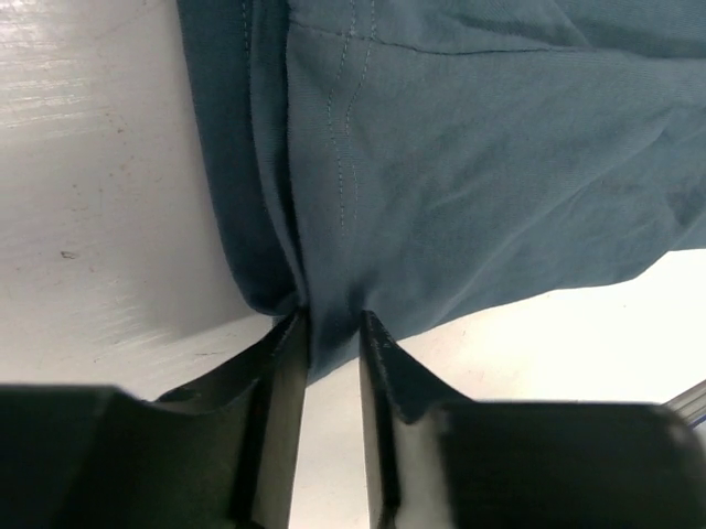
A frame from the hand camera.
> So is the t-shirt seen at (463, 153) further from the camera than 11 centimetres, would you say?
Yes
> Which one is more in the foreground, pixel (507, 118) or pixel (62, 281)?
Pixel (62, 281)
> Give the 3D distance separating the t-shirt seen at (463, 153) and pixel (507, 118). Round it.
Approximately 2 centimetres
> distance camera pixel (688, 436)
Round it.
Approximately 3 centimetres
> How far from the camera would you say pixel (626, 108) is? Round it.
Approximately 18 centimetres
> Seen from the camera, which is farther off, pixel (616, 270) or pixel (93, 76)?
Pixel (616, 270)
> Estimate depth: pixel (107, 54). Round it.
Approximately 10 centimetres
